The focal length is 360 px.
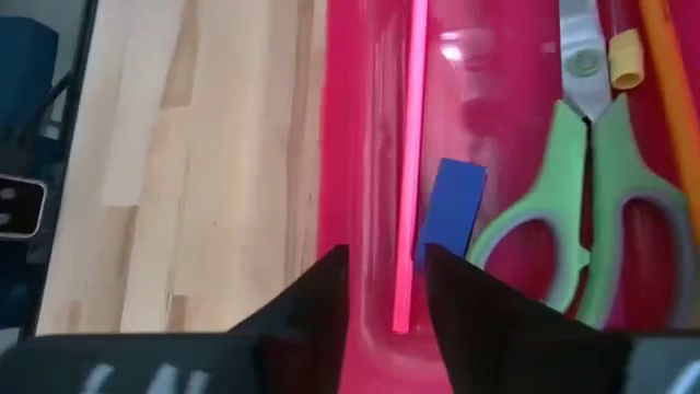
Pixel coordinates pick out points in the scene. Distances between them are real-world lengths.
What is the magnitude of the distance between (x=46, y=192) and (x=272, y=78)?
0.21 meters

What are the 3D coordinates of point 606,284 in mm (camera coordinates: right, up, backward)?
(86, -30, -121)

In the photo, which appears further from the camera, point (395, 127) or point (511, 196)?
point (395, 127)

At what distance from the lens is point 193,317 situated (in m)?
0.20

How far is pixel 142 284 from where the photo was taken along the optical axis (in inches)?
8.93

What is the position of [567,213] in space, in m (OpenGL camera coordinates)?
(0.077, -0.006, -0.128)

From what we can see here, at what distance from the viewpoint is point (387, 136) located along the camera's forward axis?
175 millimetres

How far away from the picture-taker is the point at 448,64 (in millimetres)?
166

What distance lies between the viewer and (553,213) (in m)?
0.13

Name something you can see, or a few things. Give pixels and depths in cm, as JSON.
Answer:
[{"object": "orange pencil", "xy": [669, 99], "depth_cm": 12.1}, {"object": "pink pencil", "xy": [413, 153], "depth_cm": 15.9}]

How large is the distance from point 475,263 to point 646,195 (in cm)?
6.3

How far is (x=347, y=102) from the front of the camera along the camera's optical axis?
18.6cm

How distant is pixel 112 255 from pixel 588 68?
0.30m

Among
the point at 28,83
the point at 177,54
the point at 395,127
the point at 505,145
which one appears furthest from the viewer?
the point at 28,83

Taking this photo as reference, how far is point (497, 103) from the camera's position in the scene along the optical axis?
156 mm

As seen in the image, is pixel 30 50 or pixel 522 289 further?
pixel 30 50

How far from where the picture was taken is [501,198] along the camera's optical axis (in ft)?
0.48

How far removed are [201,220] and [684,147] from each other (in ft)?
0.75
